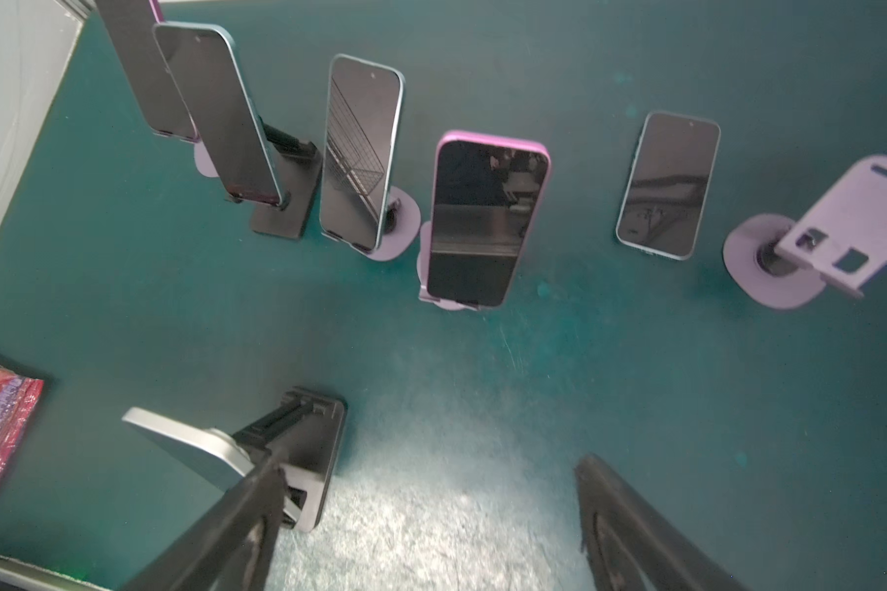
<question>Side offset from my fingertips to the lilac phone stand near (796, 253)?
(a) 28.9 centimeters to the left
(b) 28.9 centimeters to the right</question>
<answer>b</answer>
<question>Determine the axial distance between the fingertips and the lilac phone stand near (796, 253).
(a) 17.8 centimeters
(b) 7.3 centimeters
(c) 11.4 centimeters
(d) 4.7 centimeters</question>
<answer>a</answer>
